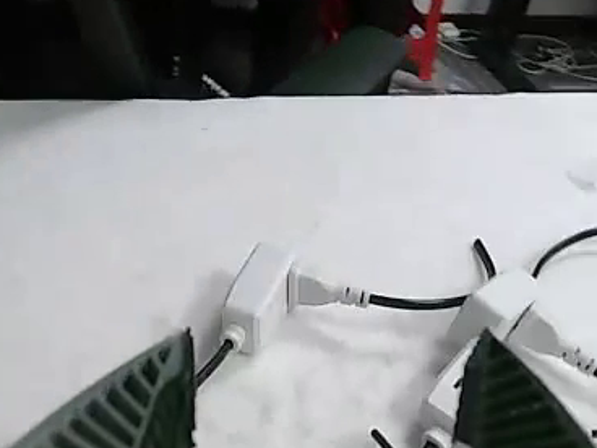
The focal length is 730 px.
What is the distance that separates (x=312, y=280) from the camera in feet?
1.119

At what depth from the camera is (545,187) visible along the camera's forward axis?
0.472 m

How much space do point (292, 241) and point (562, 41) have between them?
2.353 metres

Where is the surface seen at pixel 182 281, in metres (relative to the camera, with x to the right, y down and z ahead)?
(-0.058, 0.029, 0.363)

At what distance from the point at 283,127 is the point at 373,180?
0.076 m

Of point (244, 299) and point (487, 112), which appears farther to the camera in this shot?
point (487, 112)

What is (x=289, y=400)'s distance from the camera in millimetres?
317

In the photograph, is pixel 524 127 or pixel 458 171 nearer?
pixel 458 171

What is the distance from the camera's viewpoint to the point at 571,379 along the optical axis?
350 millimetres

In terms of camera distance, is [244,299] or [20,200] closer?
[244,299]

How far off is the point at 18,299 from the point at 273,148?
0.192m

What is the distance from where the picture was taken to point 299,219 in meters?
0.413

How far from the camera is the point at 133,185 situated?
1.368 ft

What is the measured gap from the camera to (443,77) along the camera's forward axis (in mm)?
2331

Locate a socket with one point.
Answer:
[257, 294]

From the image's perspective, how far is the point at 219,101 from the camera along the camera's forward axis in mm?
500

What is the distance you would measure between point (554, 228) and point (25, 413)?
30.7cm

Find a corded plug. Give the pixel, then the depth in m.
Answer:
(318,294), 0.345 m

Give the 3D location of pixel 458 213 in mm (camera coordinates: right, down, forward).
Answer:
(93, -6, 438)
